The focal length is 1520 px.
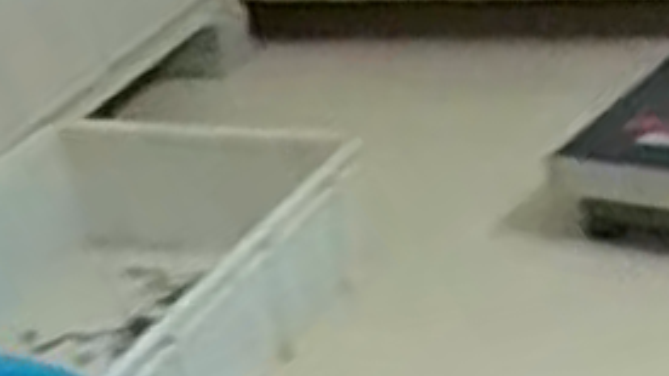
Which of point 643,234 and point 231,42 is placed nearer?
point 643,234

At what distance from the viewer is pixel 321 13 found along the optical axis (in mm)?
2483

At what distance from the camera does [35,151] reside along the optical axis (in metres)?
1.888

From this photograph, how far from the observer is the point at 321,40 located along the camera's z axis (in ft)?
8.357

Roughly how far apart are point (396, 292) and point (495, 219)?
7.84 inches

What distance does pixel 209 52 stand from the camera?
263.0cm

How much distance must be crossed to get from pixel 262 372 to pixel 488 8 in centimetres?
100.0

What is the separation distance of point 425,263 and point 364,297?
0.256 feet

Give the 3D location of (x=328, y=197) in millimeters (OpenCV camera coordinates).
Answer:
(-6, 10, 1597)

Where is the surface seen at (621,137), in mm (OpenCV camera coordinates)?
(352, -63, 1847)

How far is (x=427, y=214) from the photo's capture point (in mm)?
1786

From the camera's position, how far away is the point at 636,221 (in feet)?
5.751

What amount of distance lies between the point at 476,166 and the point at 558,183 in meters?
0.102

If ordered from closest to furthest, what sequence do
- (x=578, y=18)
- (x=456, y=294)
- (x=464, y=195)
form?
(x=456, y=294) < (x=464, y=195) < (x=578, y=18)

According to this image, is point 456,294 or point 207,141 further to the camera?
point 207,141

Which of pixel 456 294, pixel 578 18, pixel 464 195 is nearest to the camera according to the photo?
pixel 456 294

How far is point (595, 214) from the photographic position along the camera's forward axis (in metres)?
1.774

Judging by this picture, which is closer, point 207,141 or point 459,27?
point 207,141

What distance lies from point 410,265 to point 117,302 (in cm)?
40.9

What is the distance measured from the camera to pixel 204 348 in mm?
1552

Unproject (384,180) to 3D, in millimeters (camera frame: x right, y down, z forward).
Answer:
(59, -9, 1795)

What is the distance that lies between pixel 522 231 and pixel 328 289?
0.875ft

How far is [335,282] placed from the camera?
165.1 centimetres
